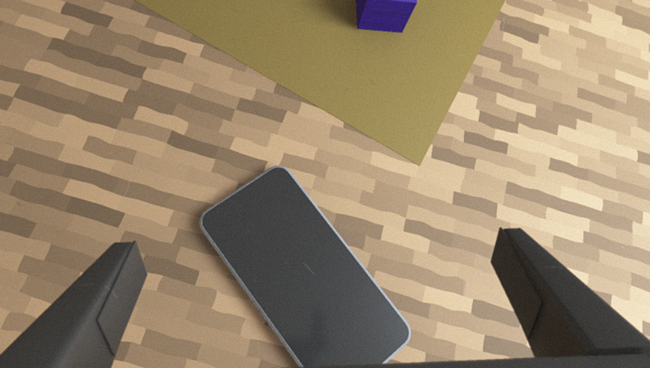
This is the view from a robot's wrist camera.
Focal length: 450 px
Query: Pixel x=599, y=54 — depth in centimetres?
Result: I'd say 41.7cm.
Query: Assess if pixel x=137, y=336 is at a larger distance from the camera than pixel x=37, y=4.
Result: no
Query: Estimate how far from the lens pixel x=291, y=19 is. Use centimetres.
Result: It's roughly 37.5cm from the lens.
Query: Estimate how far pixel x=624, y=166 lies from the phone at x=303, y=274 in the physical scene. Use centimetres.
Result: They're about 29.2cm apart.
